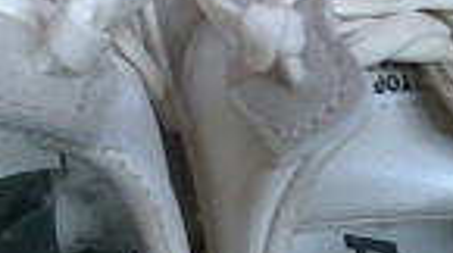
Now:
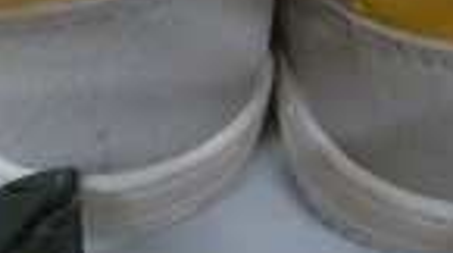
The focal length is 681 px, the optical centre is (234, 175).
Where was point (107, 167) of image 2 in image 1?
hidden
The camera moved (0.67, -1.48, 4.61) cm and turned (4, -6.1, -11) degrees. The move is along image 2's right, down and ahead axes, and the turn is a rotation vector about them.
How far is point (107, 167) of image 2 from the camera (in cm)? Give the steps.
In image 1: hidden, so can't triangulate
Estimated depth ≈ 9.2 cm
